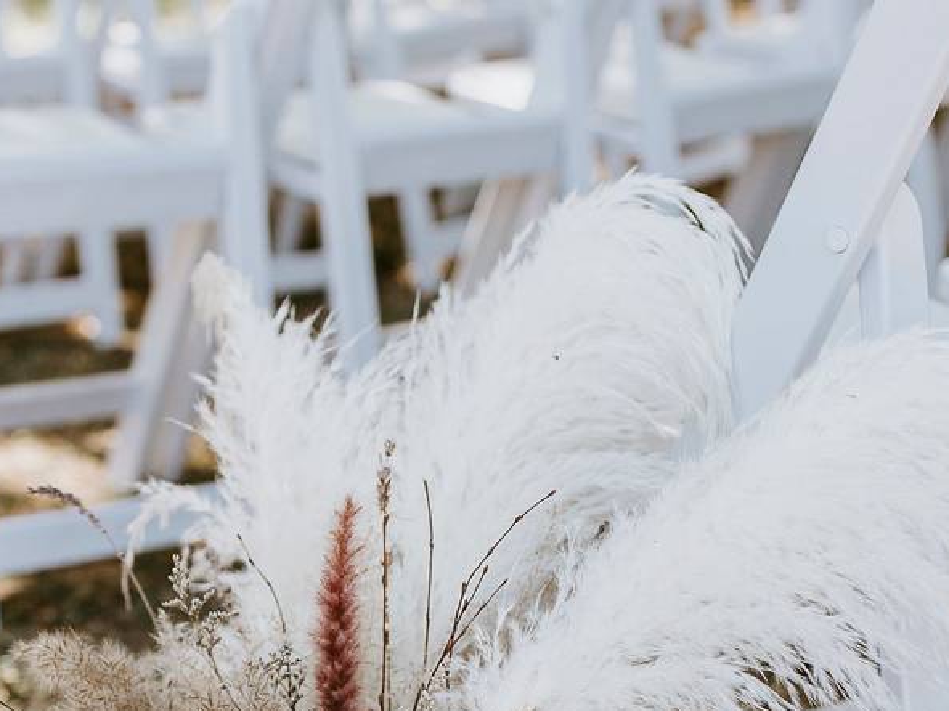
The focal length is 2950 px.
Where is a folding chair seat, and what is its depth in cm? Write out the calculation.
Location: (418, 138)
Endpoints: (276, 138), (556, 138)
Apparent size = 556 − 276 = 280 px
True size ≈ 32.8 cm
Distance = focal length × true size ÷ apparent size = 2950 × 32.8 ÷ 280 = 345.6 cm
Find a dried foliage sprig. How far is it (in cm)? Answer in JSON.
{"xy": [339, 650], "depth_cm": 186.0}
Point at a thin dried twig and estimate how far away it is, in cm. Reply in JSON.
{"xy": [386, 583], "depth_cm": 185.5}
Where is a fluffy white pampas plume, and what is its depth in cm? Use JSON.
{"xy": [826, 557], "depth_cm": 176.0}
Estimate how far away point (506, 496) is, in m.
1.936
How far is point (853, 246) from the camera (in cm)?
195.4
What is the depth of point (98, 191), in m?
3.166
